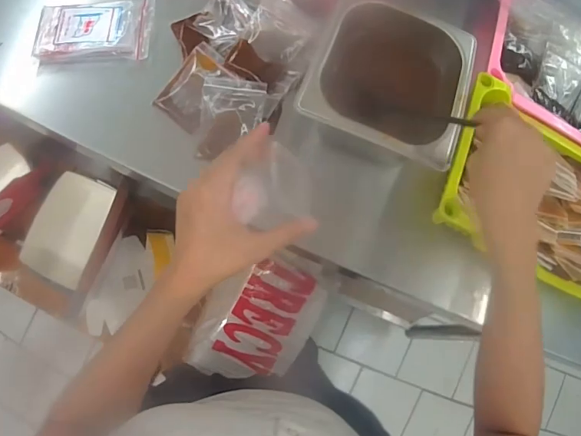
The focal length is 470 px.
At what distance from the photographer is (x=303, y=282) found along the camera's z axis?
0.722 m

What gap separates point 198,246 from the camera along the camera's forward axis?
35.4cm

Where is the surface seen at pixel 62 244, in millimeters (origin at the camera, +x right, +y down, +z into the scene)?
(-380, 50, 731)

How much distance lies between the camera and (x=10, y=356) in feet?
3.718

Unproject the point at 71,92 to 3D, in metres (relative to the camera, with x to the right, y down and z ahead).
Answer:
(-0.334, -0.190, 0.652)

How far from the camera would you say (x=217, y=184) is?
35.7 centimetres

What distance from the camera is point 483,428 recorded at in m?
0.364

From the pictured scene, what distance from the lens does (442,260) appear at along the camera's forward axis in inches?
20.39

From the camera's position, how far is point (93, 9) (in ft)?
1.702

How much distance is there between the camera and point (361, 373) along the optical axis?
4.094ft

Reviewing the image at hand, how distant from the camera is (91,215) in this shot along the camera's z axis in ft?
2.595
